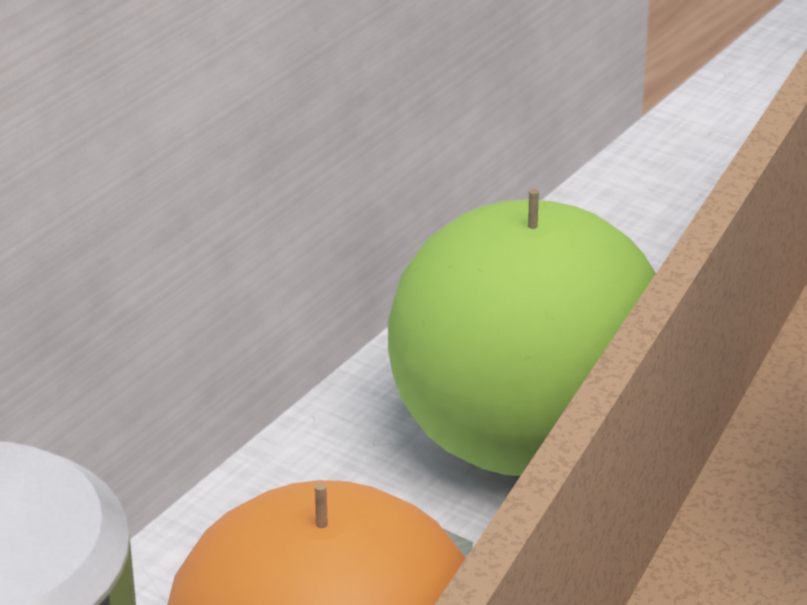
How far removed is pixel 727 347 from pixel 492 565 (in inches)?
6.06

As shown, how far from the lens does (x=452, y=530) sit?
561mm

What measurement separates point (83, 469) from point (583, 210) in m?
0.230

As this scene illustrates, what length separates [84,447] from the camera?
874mm

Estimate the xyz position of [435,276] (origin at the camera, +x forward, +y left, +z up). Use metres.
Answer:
(0.552, -0.008, 0.006)

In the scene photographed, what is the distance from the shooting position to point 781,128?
1.899ft

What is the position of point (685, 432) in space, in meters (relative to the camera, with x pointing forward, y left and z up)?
(0.549, -0.069, -0.032)

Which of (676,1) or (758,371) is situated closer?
(758,371)

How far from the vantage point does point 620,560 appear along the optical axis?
1.700ft

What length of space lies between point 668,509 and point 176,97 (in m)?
0.360

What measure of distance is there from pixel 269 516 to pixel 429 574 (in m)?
0.036

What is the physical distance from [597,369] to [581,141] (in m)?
0.680

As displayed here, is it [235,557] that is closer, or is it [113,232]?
[235,557]

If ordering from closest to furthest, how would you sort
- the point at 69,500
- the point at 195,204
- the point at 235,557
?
the point at 69,500 → the point at 235,557 → the point at 195,204

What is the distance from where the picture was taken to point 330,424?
1.963 feet

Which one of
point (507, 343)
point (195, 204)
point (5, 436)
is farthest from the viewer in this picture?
point (195, 204)

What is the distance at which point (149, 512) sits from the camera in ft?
3.044

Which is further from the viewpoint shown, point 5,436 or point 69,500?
point 5,436

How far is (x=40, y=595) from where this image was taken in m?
0.340

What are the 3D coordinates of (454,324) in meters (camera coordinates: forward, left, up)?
(0.544, -0.012, -0.005)

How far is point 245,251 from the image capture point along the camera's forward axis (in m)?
0.926

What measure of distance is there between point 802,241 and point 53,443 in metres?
0.342

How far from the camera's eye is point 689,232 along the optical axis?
53.7 cm
